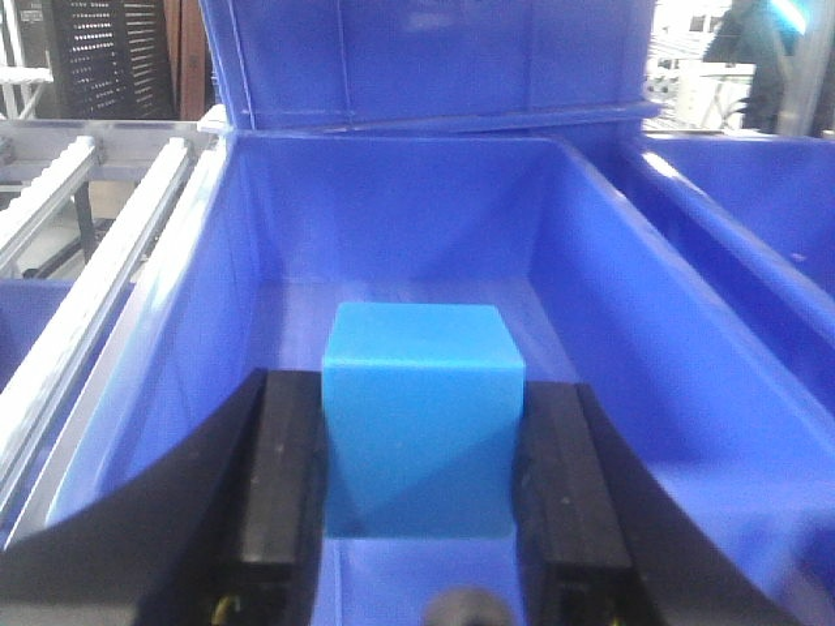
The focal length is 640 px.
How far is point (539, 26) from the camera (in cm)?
63.6
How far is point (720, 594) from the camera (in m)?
0.064
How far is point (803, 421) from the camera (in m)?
0.316
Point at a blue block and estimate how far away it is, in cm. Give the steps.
Location: (424, 378)
Edge pixels: (328, 419), (517, 419)
Size in pixels = 517 − 328 = 189 px
True size ≈ 3.2 cm
Distance from the camera = focal length × true size ÷ size in pixels = 640 × 3.2 ÷ 189 = 10.8 cm
